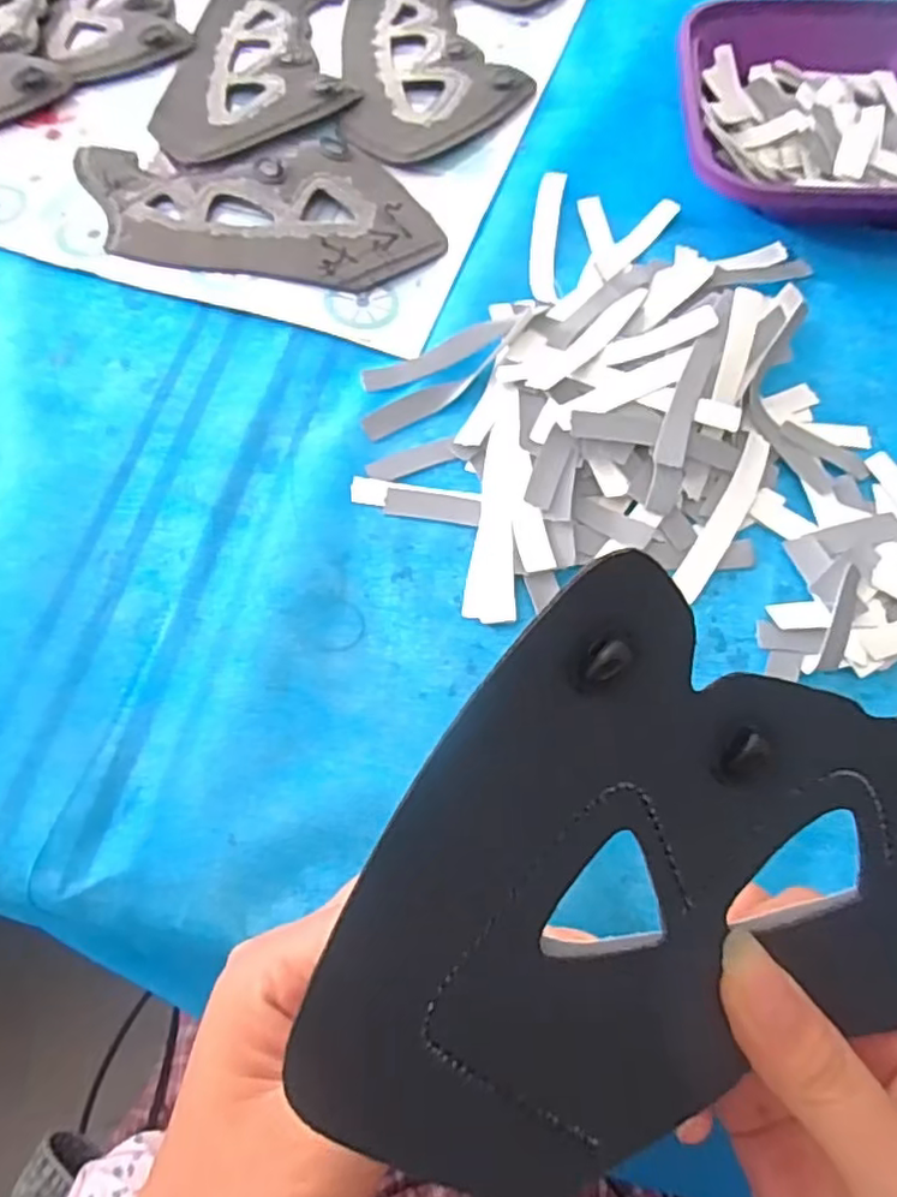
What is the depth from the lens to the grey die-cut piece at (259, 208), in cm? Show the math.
Edge pixels: (107, 235), (446, 237)
True span across the line of sight ≈ 19.6 cm
Span in pixels = √((446 - 107)² + (237 - 235)²) = 339 px
Focal length ≈ 720 px
Depth = focal length × true span / span in pixels = 720 × 19.6 / 339 = 41.6 cm
